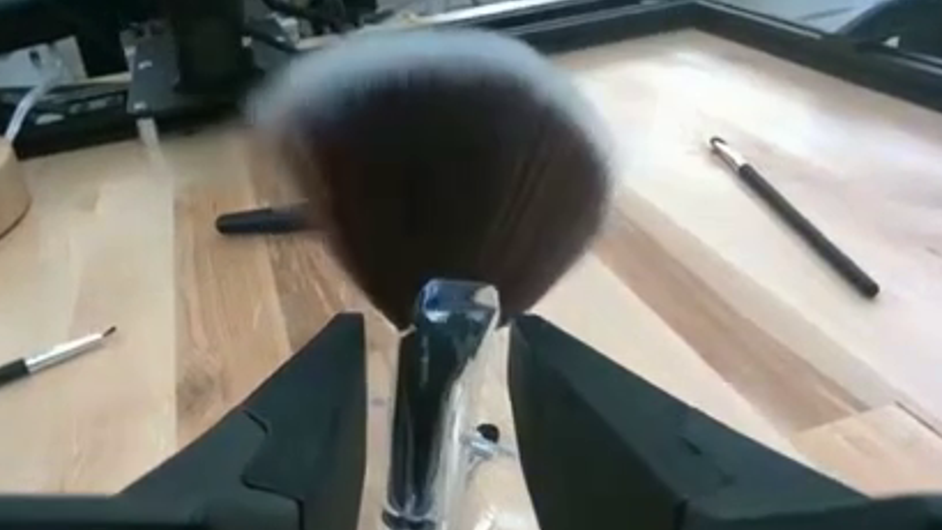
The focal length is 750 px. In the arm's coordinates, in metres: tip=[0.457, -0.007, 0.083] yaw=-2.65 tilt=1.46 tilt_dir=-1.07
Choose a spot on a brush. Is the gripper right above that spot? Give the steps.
Brush: at (434, 134)
Where the gripper would land: (438, 338)
Gap right in the picture ≈ 0.001 m
Gap up in the picture ≈ 0.004 m
Picture right, in the arm's axes = (cos(yaw), sin(yaw)) = (cos(-2.65), sin(-2.65)) = (-0.882, -0.472)
Picture up, in the arm's axes = (-sin(yaw), cos(yaw)) = (0.472, -0.882)
Move = gap right × picture right + gap up × picture up = 0.001 × (-0.882, -0.472) + 0.004 × (0.472, -0.882) = (0.001, -0.004) m
Target = tip + move = (0.457, -0.007) + (0.001, -0.004) = (0.458, -0.011) m
Distance to move = √(0.001² + (-0.004)²) = 0.004 m
Lined up (within 0.02 m)? 0.004 < 0.02, so yes
